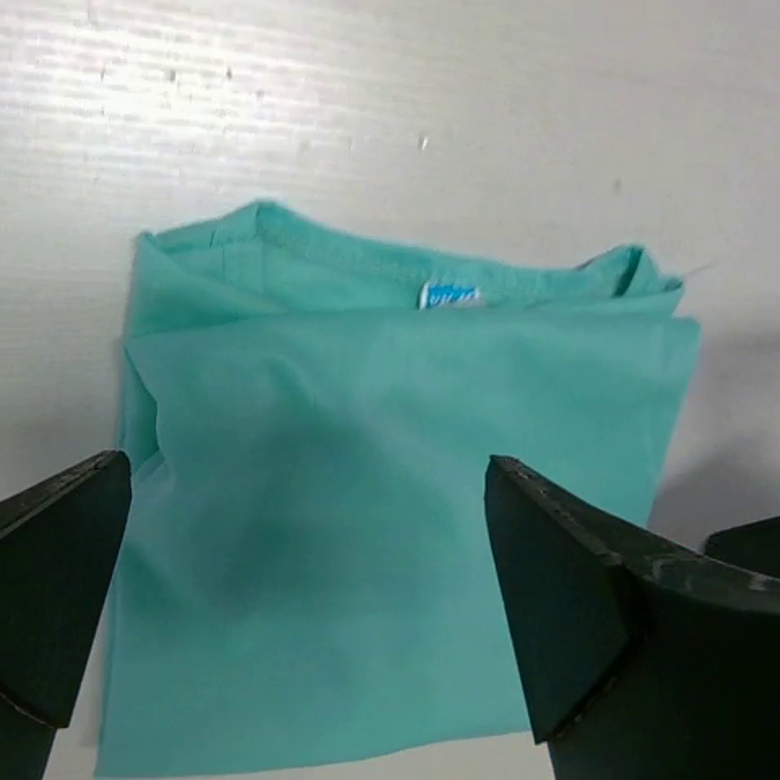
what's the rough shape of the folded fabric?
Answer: roughly rectangular
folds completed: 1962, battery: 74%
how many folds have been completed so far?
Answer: 1962 folds have been completed.
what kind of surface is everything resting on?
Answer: a pale, whitish tabletop
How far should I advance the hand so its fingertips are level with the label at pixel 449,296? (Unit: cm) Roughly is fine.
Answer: Looking down the gripper's axis, the fingertips are behind the label at pixel 449,296 by 11 cm.
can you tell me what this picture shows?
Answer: a folded teal piece of clothing with a small blue tag lies on a pale surface, with dark gripper fingers reaching in from the sides.
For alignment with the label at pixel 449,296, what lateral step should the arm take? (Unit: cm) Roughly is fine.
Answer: The horizontal offset in the image from the tool tip to the label at pixel 449,296 is 5 cm right.
